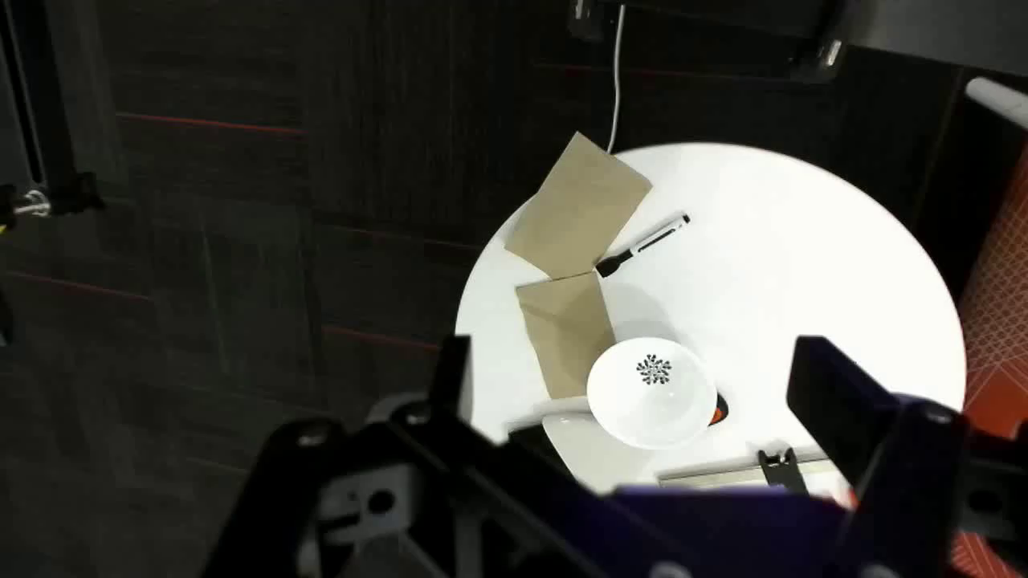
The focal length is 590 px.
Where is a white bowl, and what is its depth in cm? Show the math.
Location: (651, 392)
Opposite edges: (590, 407), (711, 377)
Span in pixels = sqrt((711 - 590)**2 + (407 - 377)**2) = 125 px
True span ~ 14.0 cm
Distance from the camera = focal length * true span / span in pixels = 590 * 14.0 / 125 = 66.1 cm
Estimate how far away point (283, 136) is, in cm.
147.8
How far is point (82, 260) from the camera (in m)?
1.79
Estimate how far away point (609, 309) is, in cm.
72.7
